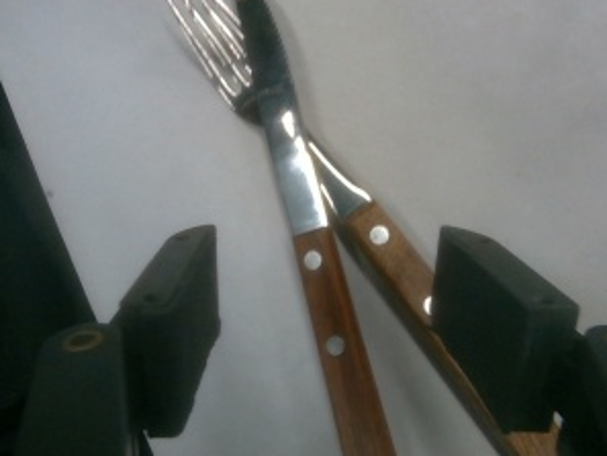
Distance between the knife near column 266, row 43 and point column 354, row 379 please
Round it.
Somewhere around 12 cm.

Point column 485, row 346 — depth? Round it.
8 cm, roughly.

What's the range from the camera to the knife near column 266, row 43? Round it.
About 16 cm from the camera.

Give the depth of point column 354, row 379 relative to the camera. Round it.
Its depth is about 14 cm.

Hey, which is nearer the camera, point column 591, row 452 or point column 244, row 367?
Should be point column 591, row 452.

Can you see whether point column 336, row 317 or point column 90, row 285 is farther from the camera?
Point column 90, row 285 sits farther back.

What is the distance between point column 244, row 367 and point column 485, row 346, measured point to point? Round it.
That's roughly 9 cm.

